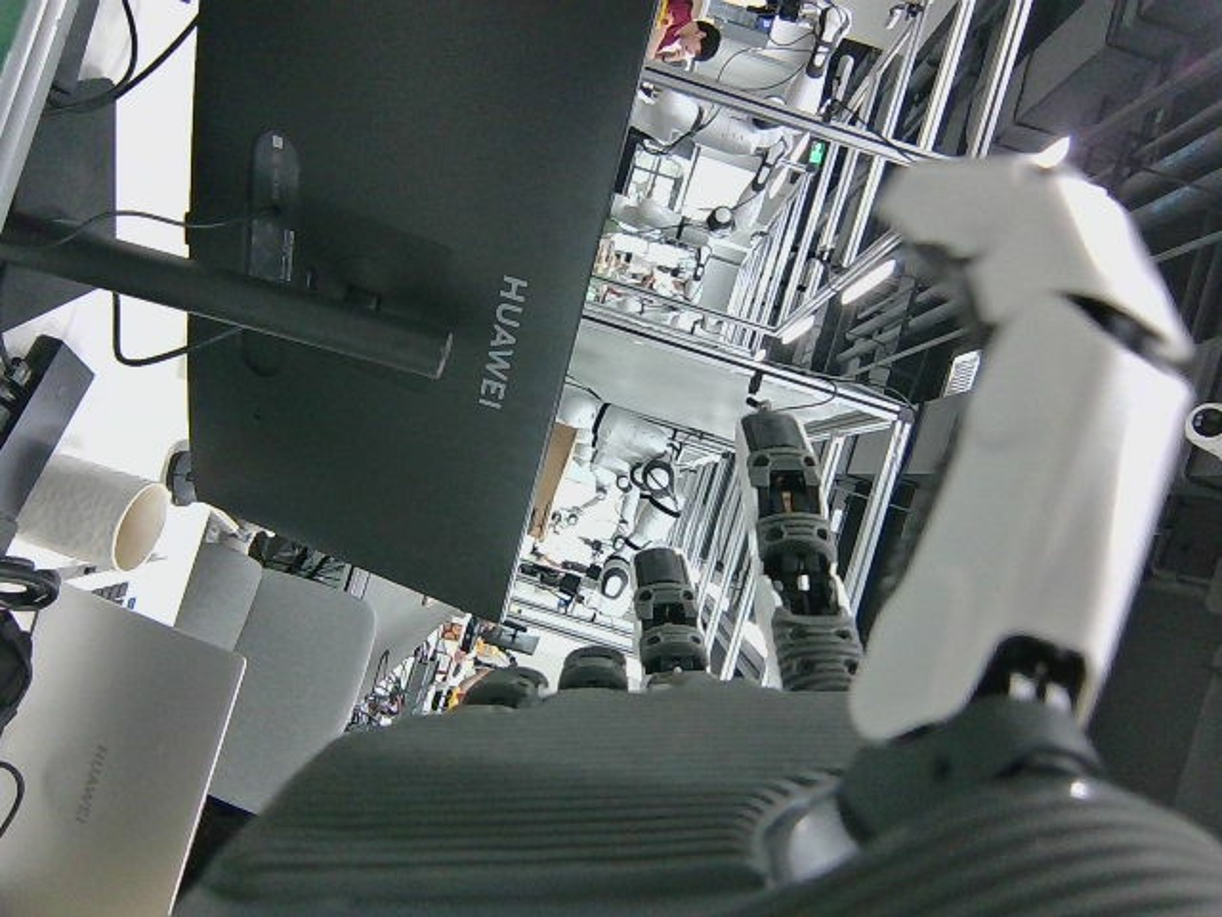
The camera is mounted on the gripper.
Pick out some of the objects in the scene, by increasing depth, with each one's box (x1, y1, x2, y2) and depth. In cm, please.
- black Huawei monitor: [189, 0, 655, 619]; 60.9 cm
- black cable: [0, 556, 61, 611]; 66.3 cm
- white paper cup: [17, 457, 170, 571]; 73.8 cm
- silver Huawei laptop: [0, 586, 244, 917]; 78.2 cm
- gray office chair: [176, 543, 374, 812]; 171.8 cm

